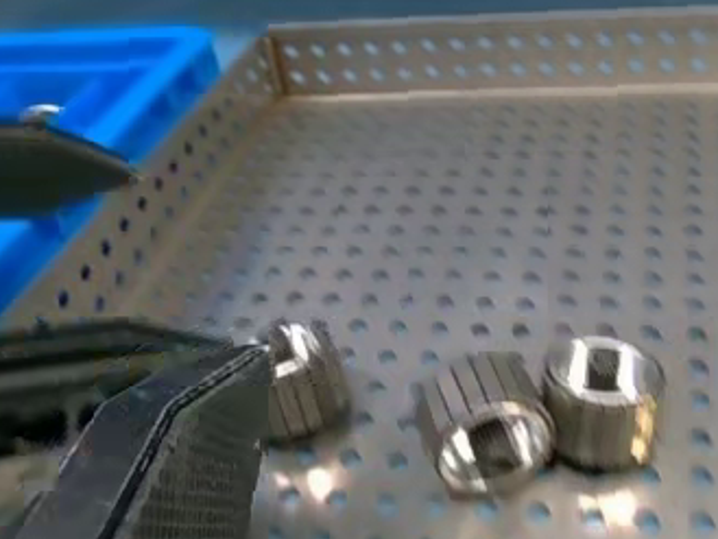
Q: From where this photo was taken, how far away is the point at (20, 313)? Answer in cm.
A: ~29.6 cm
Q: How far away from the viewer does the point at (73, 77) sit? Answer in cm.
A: ~45.4 cm
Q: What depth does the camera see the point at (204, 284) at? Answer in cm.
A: ~35.5 cm
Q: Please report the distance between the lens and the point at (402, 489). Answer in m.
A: ~0.254 m
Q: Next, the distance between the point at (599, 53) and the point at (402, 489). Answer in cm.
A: ~27.1 cm
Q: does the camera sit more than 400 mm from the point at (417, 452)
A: no
